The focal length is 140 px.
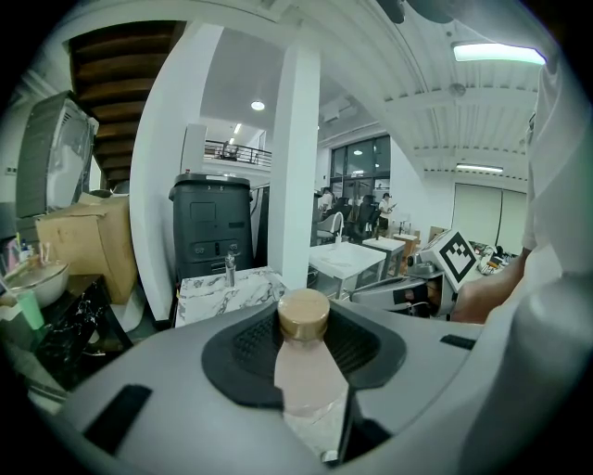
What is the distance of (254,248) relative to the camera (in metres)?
1.449

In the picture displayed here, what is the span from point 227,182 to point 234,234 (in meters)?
0.364

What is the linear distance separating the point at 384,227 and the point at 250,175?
531.4cm

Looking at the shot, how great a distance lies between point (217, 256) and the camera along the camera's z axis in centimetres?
90.0

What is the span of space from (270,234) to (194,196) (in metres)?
0.572

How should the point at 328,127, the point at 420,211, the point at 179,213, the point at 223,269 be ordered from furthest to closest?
the point at 328,127 > the point at 420,211 > the point at 223,269 > the point at 179,213

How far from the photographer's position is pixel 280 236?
2.841 ft

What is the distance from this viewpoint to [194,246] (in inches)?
31.52

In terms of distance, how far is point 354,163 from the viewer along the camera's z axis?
18.675ft

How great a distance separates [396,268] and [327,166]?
568.2 centimetres

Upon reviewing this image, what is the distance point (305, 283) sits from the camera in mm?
1016

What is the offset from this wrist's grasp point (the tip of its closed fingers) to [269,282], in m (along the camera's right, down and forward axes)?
(-0.158, 0.195, 0.598)

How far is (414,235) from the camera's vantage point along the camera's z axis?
13.476 feet

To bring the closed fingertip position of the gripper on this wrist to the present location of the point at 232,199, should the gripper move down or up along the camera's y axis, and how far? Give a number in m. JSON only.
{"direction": "up", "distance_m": 0.300}

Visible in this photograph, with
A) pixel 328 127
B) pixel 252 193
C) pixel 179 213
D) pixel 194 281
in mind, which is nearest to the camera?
pixel 194 281

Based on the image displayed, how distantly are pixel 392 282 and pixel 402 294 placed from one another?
0.042 metres

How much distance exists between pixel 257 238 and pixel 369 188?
221.73 inches

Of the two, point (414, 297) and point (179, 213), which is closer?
point (414, 297)

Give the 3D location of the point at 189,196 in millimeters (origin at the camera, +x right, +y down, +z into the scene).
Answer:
(-680, -246, 734)

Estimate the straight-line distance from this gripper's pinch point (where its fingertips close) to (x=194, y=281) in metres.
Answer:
0.685

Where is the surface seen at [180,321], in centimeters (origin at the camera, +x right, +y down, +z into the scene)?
(-35.7, 26.2, 31.0)

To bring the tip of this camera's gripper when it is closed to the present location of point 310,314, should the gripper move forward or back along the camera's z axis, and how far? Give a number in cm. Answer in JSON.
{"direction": "back", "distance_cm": 2.1}

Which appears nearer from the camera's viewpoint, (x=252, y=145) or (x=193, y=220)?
(x=193, y=220)

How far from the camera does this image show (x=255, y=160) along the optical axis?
206.90 inches

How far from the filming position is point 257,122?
15.556 ft

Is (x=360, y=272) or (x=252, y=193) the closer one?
(x=360, y=272)

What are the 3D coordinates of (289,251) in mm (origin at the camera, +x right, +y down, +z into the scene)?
(-51, 104, 872)
